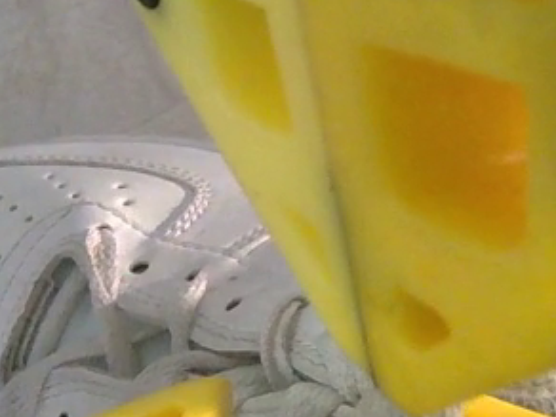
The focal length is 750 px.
Compute the depth of point [444, 69] in camera coordinates. Approximately 0.038 m
Check whether the distance from the camera to point [536, 334] exceeds 0.051 m. (Y/N) N
Between point [406, 120] and point [122, 2], which is at greater depth? Point [122, 2]
